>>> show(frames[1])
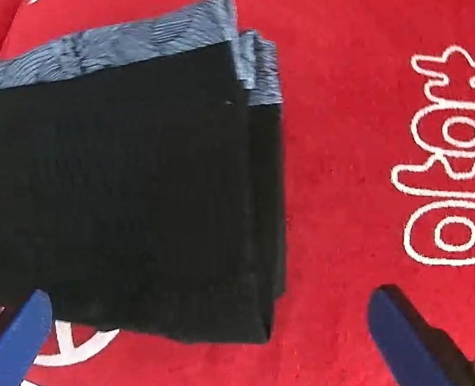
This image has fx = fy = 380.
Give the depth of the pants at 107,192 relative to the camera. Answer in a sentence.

Its depth is about 20.8 cm.

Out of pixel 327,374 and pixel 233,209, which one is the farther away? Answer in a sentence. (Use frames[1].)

The more distant is pixel 327,374.

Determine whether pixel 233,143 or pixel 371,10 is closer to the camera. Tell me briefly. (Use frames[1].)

Should be pixel 233,143.

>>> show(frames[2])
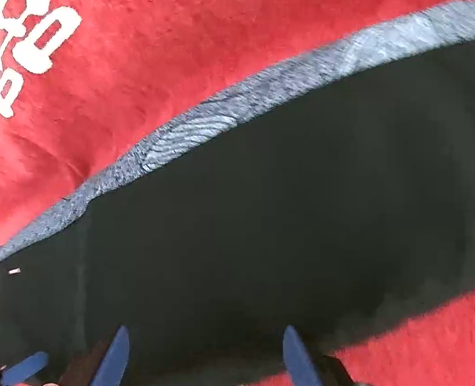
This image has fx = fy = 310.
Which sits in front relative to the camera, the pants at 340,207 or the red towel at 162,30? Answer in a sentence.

The pants sit closer.

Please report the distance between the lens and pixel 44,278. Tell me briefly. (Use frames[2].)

Depth: 26.9 cm.

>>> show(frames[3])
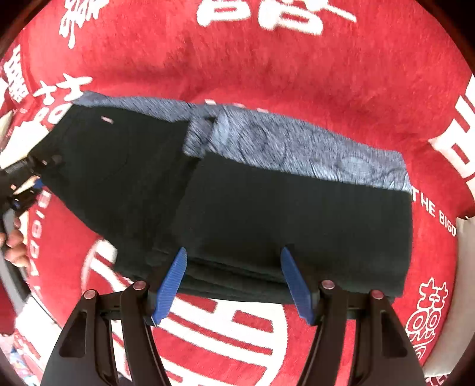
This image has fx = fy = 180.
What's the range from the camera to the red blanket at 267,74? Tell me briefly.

18.5 cm, roughly.

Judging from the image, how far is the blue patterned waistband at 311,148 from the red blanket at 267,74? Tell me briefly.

~11.8 cm

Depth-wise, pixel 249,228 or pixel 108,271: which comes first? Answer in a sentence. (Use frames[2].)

The closer one is pixel 249,228.

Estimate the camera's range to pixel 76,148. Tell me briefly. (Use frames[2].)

About 30.3 cm from the camera.

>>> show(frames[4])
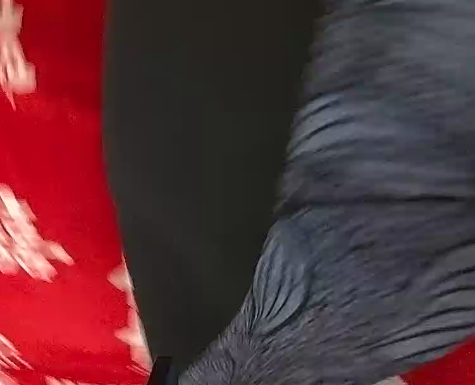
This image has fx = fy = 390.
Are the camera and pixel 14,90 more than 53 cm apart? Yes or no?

no

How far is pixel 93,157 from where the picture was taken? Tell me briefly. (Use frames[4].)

Estimated at 49.4 cm.

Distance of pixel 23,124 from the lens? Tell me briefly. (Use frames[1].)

About 22.8 cm.

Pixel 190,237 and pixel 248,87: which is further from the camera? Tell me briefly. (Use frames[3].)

Pixel 248,87.

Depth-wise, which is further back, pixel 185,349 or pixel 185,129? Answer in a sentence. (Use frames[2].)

Pixel 185,129 sits farther back.

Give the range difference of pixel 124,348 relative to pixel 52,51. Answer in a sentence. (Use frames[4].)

It's 43.1 cm deeper.

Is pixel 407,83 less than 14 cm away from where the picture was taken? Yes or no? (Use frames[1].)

no

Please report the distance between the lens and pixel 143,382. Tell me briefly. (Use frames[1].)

Approximately 27.2 cm.

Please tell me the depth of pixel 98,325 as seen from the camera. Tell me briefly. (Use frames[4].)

Close to 74.3 cm.

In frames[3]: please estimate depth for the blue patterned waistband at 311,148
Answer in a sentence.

Its depth is about 15.3 cm.

